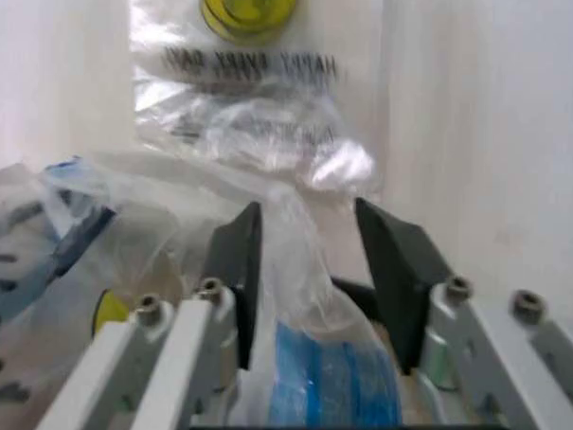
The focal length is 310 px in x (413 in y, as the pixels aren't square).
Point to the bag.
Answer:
[304,295]

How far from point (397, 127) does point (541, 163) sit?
163 millimetres

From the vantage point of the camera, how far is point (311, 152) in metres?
0.385

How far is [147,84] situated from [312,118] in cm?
21.9

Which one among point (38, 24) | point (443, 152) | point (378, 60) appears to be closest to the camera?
point (378, 60)

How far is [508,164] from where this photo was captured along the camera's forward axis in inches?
14.71

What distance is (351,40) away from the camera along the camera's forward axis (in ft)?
1.069

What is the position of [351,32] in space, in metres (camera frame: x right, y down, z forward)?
(0.068, -0.142, 0.323)

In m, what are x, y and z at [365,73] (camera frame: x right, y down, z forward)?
(0.083, -0.112, 0.329)

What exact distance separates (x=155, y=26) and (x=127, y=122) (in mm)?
192

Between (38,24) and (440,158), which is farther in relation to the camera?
(38,24)

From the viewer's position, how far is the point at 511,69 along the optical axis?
1.113ft

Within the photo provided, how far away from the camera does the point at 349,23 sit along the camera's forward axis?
1.057ft

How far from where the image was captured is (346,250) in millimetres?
483

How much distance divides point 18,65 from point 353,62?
619mm

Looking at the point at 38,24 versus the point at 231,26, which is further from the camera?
the point at 38,24

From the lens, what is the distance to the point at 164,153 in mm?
417

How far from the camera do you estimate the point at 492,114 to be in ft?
1.180
